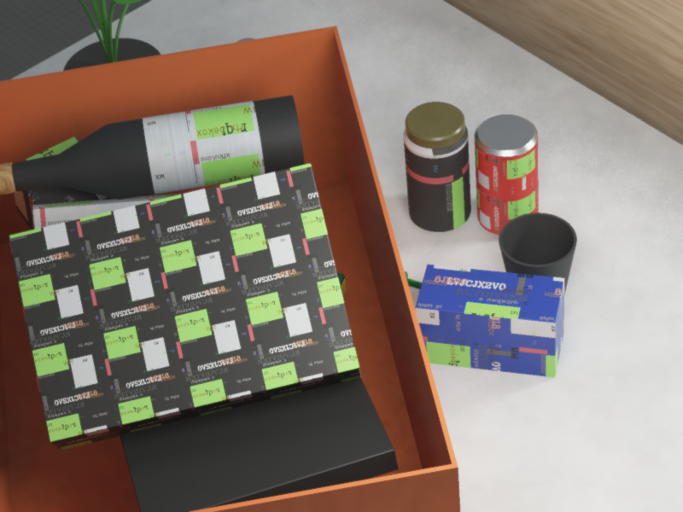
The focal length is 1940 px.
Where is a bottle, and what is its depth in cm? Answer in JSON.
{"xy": [171, 152], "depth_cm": 188.3}
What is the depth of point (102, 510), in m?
1.841
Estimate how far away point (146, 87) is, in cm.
200.4
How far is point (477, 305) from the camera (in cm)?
189.0
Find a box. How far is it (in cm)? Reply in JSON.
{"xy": [492, 319], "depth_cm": 188.1}
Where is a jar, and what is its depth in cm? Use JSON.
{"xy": [437, 166], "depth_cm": 200.8}
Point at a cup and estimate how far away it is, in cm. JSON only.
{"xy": [538, 246], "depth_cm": 200.3}
